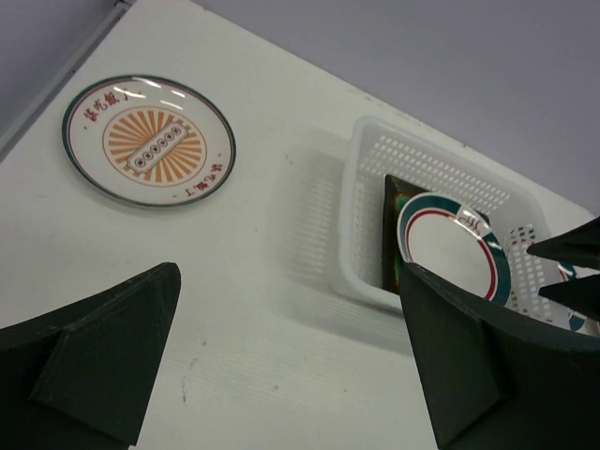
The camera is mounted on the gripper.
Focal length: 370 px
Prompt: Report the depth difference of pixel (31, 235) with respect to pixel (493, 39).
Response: -21.0 centimeters

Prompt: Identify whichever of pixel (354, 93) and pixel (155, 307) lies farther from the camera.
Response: pixel (354, 93)

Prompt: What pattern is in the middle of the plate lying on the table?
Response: It has orange rays spreading out like a sunburst behind a long, light-coloured shape with a row of round marks.

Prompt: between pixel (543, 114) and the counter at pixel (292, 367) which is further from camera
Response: pixel (543, 114)

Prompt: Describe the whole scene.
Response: A white tabletop holds a round plate with an orange sunburst design and red lettering. To the right is a white perforated plastic basket with a dark item and a white plate with a teal and red rim inside it. Dark gripper fingers show at the lower edges, with more dark pointed parts at the right, and a plain greyish wall is behind.

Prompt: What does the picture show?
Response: It shows a robot gripper's view of a white table with a decorated plate and a white plastic basket holding another plate.

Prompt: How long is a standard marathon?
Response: A standard marathon is about 42.2 kilometres long.

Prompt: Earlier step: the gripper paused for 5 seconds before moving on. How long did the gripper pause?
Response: 5 seconds

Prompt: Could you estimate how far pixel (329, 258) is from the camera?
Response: 49.4 centimeters

